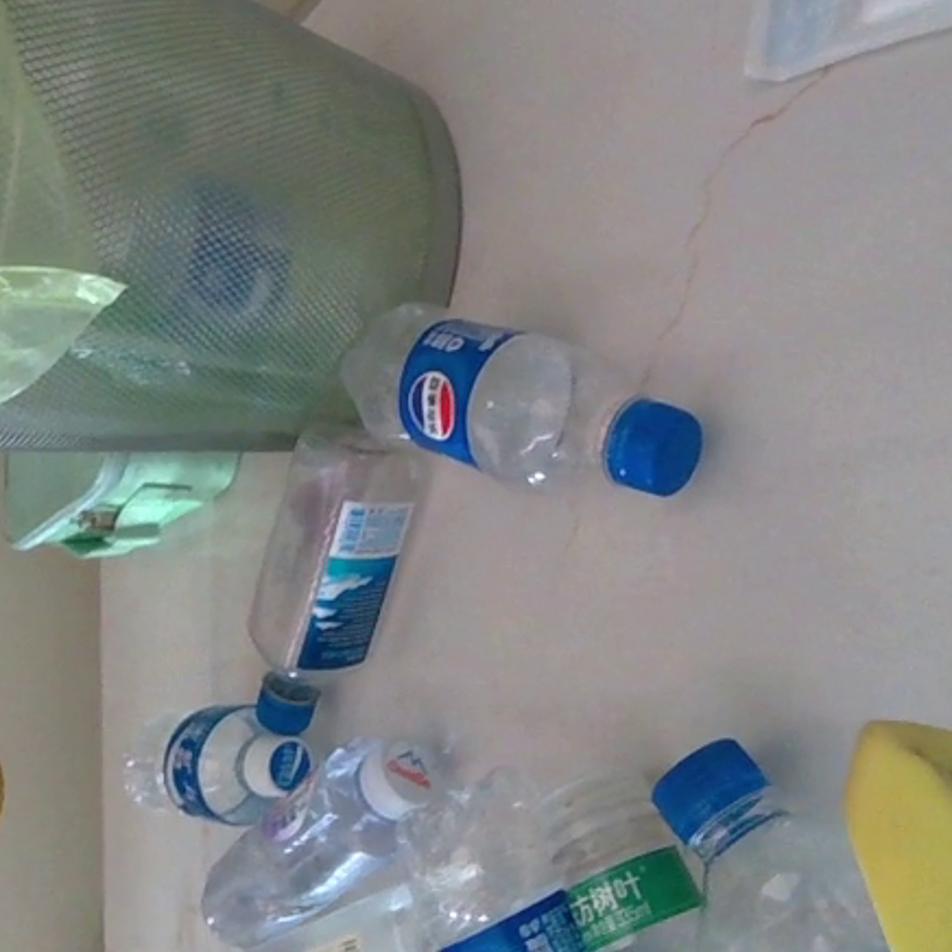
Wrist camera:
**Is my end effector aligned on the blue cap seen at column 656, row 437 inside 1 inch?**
No

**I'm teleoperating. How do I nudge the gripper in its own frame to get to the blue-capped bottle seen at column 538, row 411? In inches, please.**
1.6 right, 1.8 down and 7.9 forward

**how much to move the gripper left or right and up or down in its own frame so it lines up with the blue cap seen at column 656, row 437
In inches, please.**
2.9 right and 1.8 down

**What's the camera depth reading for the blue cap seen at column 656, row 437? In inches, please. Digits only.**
10.7

